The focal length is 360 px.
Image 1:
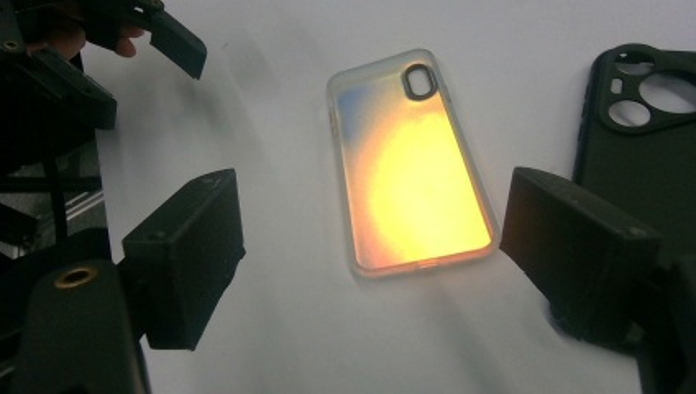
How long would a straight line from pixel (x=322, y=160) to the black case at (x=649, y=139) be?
About 17 cm.
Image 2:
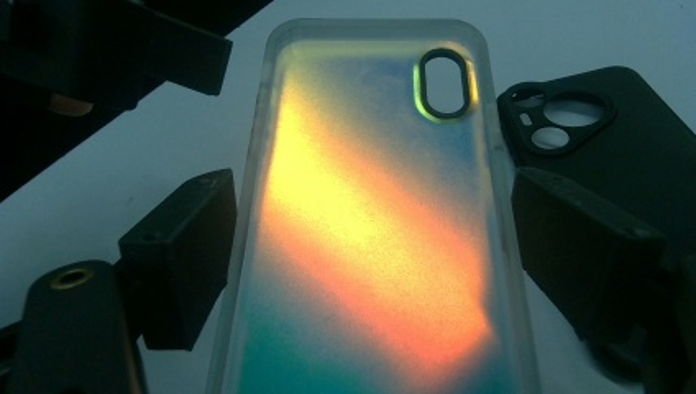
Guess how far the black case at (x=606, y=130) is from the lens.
The camera is 18 cm from the black case at (x=606, y=130).
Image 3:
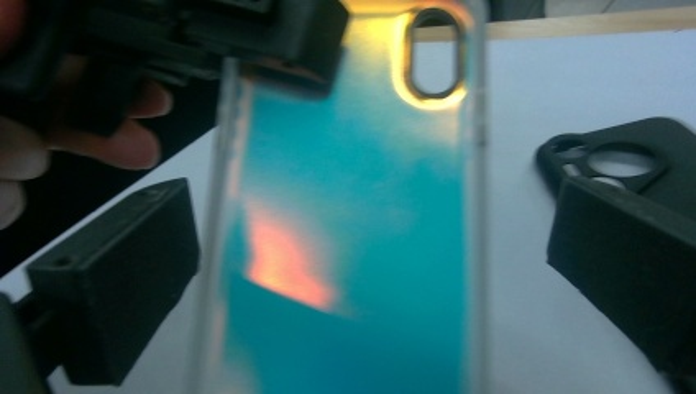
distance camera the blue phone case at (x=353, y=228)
Looks like 10 cm.
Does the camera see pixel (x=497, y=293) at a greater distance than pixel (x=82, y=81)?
Yes
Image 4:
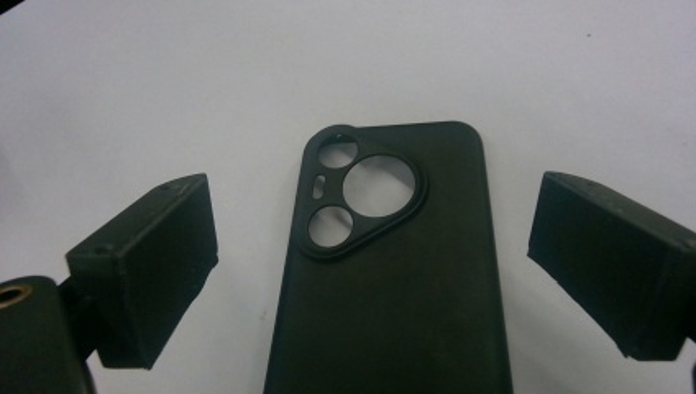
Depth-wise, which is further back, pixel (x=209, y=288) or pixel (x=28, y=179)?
My answer is pixel (x=28, y=179).
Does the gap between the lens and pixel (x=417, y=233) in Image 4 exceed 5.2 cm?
Yes
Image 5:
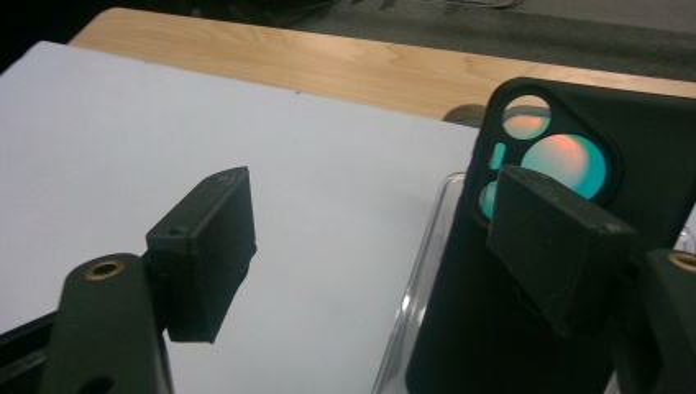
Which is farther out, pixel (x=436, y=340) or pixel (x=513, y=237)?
My answer is pixel (x=436, y=340).
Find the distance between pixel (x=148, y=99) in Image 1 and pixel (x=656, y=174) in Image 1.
Straight line: 35 cm.
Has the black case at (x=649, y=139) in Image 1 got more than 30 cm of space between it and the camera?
No
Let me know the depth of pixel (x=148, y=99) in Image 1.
Pixel (x=148, y=99) in Image 1 sits about 31 cm away.
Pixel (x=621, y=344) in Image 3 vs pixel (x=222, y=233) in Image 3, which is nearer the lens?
Pixel (x=222, y=233) in Image 3 sits closer.
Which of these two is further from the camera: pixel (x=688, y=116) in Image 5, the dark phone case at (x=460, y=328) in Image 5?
The dark phone case at (x=460, y=328) in Image 5 is the farther one.
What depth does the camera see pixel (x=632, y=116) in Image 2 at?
I'd estimate 18 cm.
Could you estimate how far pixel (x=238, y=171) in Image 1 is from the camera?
Pixel (x=238, y=171) in Image 1 sits about 24 cm away.
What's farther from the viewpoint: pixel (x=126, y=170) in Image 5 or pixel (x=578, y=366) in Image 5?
Pixel (x=126, y=170) in Image 5.
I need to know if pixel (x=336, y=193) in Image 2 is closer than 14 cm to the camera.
Yes
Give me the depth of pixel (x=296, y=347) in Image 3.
Pixel (x=296, y=347) in Image 3 sits about 10 cm away.
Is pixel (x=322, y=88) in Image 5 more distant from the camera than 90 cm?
No
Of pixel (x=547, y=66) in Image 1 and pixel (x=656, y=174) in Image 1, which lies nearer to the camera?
Pixel (x=656, y=174) in Image 1.
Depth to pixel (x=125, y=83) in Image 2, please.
It's about 14 cm away.
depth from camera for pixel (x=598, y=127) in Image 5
About 13 cm.
